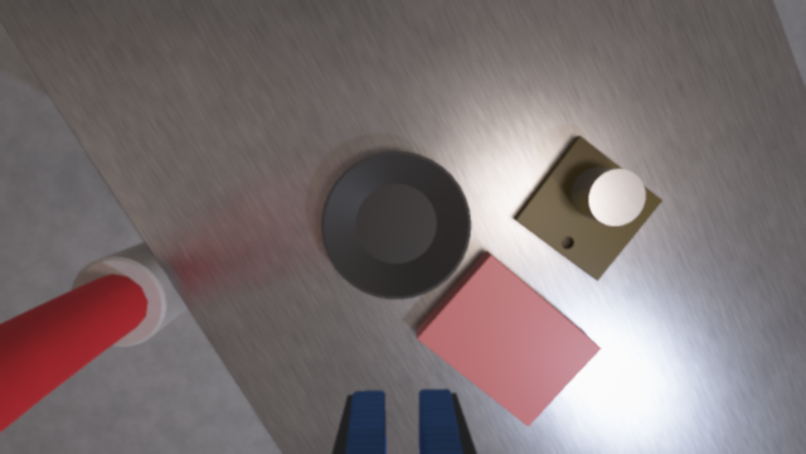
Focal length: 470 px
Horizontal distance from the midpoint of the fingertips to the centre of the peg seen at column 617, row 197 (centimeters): 19.9
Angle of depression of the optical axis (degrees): 80
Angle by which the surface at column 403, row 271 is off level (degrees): 30
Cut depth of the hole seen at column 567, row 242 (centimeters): 0.9
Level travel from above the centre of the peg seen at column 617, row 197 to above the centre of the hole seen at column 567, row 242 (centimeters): 5.5
